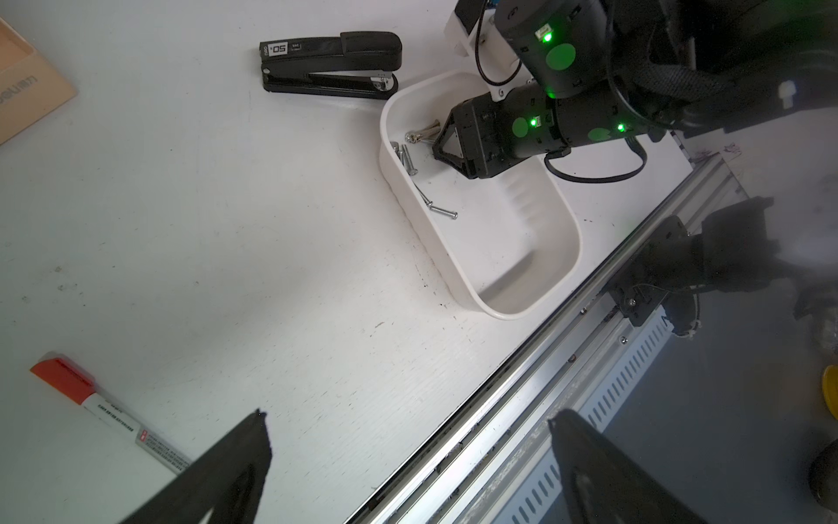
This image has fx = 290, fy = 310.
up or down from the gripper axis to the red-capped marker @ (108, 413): down
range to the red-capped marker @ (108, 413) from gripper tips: 0.28m
